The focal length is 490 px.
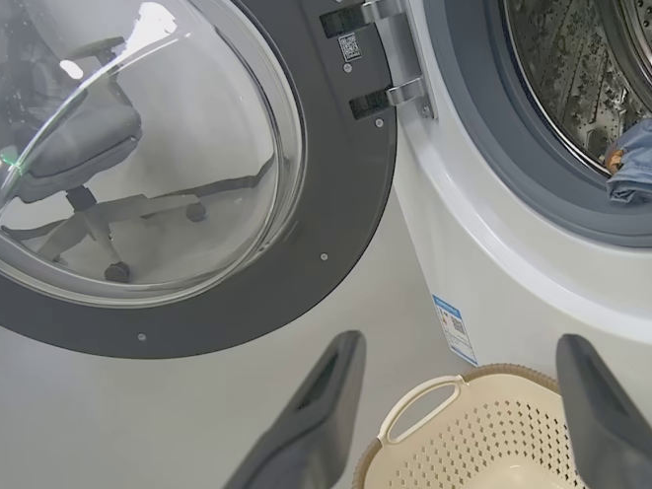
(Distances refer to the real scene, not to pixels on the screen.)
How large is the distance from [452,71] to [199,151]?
22.5cm

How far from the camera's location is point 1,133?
0.417 meters

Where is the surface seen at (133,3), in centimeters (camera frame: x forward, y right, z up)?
(38.9, -13.2, 17.1)

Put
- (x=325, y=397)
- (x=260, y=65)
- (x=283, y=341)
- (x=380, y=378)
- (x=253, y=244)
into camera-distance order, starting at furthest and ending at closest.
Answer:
(x=283, y=341)
(x=380, y=378)
(x=253, y=244)
(x=260, y=65)
(x=325, y=397)

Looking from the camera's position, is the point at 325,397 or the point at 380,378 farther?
the point at 380,378

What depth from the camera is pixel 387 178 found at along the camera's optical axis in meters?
0.495

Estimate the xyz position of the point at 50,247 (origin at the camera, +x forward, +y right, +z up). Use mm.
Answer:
(447, -214, -4)

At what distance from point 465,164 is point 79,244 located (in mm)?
341

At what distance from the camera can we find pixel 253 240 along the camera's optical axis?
0.496 metres

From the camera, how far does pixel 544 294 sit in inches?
16.43

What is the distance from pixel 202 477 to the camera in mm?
702

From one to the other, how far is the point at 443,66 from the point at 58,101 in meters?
0.300

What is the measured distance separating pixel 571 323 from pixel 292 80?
0.327 metres

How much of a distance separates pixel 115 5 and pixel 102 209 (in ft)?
0.507

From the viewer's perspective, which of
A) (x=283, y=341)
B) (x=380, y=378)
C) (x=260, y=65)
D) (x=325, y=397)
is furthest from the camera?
(x=283, y=341)

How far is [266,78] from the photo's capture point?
16.69 inches

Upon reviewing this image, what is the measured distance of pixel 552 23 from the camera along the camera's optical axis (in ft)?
1.593

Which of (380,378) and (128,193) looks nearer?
(128,193)

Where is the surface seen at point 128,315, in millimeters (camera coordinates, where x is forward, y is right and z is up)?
(518, -183, -70)

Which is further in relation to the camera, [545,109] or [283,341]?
[283,341]

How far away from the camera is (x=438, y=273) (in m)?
0.603

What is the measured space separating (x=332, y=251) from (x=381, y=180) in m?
0.090

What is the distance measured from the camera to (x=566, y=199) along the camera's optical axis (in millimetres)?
368
